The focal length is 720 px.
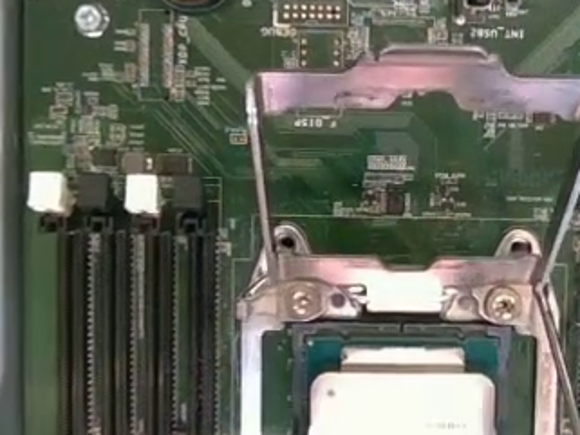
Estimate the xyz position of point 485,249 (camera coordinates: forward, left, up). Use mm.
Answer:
(168, -47, -8)

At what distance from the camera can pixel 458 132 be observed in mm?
167

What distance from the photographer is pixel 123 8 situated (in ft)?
0.563

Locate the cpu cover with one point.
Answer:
(423, 83)

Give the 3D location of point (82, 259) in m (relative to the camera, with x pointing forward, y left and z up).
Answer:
(0.173, 0.048, -0.010)

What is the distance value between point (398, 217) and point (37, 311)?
88 millimetres

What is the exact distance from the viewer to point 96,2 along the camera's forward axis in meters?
0.171

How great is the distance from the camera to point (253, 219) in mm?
172

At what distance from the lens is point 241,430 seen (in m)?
0.175

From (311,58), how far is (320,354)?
0.069 m

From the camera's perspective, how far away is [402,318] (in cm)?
16.7

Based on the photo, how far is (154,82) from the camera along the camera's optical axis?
17.2 cm

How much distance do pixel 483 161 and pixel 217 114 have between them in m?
0.064

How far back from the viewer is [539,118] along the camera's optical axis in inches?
6.48
